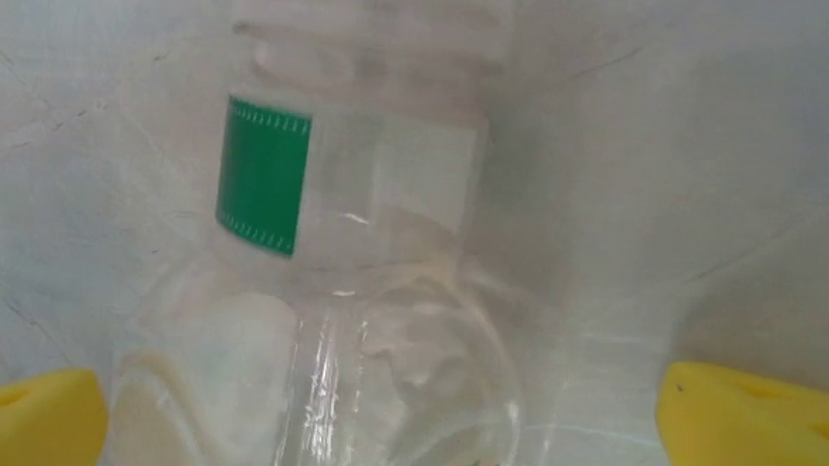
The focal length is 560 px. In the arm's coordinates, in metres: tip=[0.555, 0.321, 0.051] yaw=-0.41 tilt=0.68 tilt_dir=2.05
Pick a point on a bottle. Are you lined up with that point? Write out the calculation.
Bottle: pixel (311, 374)
Spot straight below the gripper: (445, 348)
Error right in the image ≈ -0.031 m
Error up in the image ≈ -0.010 m
Image right, in the arm's axes = (cos(yaw), sin(yaw)) = (cos(-0.41), sin(-0.41)) = (0.917, -0.399)
Image up, in the arm's axes = (-sin(yaw), cos(yaw)) = (0.399, 0.917)
Move = error right · image right + error up · image up = -0.031 · (0.917, -0.399) + (-0.010) · (0.399, 0.917) = (-0.032, 0.003) m
Target = tip + move = (0.555, 0.321) + (-0.032, 0.003) = (0.523, 0.324) m
Length of the move = √((-0.032)² + 0.003²) = 0.032 m
Lined up (within 0.02 m)? 0.032 ≥ 0.02, so no
